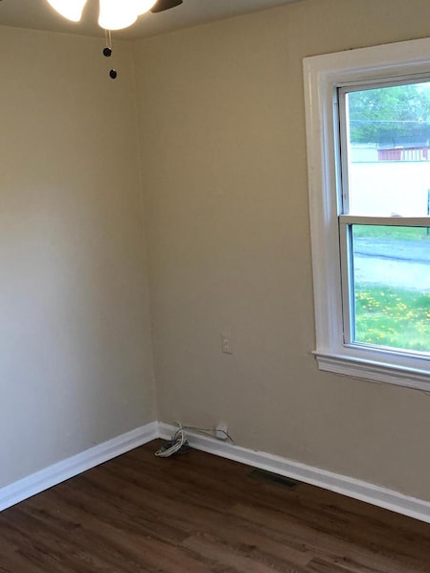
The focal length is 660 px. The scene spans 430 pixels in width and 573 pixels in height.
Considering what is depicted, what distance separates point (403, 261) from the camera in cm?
300

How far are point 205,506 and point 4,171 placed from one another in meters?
1.92

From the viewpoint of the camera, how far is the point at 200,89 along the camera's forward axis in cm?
349

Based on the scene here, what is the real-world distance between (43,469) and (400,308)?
6.65 ft

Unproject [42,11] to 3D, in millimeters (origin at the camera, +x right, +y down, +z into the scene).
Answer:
(-782, -1244, 2930)

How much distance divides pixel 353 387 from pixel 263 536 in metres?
0.79

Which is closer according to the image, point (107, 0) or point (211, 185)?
point (107, 0)

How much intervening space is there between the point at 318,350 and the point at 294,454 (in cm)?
61

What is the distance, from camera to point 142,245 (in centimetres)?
396

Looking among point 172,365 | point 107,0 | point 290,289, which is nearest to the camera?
point 107,0

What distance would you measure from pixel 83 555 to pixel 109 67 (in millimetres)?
2497

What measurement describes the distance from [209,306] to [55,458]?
1161 mm

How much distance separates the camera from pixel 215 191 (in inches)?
140

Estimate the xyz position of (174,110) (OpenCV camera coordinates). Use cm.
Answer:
(-22, -98, 363)

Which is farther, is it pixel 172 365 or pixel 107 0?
pixel 172 365

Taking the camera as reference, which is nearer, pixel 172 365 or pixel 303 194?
pixel 303 194

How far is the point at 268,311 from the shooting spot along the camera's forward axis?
347 cm

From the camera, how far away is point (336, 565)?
2784 millimetres

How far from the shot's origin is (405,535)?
2.96m

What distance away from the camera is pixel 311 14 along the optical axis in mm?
2999

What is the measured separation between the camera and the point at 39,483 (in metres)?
3.56

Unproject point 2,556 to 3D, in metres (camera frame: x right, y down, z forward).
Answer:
(-0.93, 1.17, 2.99)

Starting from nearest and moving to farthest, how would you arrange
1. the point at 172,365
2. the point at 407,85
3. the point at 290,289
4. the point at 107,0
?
1. the point at 107,0
2. the point at 407,85
3. the point at 290,289
4. the point at 172,365
